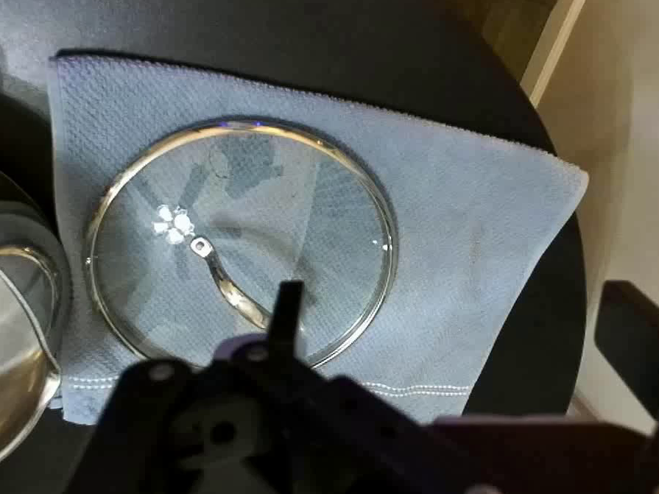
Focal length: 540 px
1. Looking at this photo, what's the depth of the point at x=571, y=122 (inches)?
41.0
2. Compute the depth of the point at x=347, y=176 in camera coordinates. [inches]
17.6
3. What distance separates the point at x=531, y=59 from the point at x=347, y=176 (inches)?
34.8
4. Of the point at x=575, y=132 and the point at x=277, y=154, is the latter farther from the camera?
No
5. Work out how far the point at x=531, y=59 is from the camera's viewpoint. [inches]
45.1
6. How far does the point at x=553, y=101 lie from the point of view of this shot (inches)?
43.4
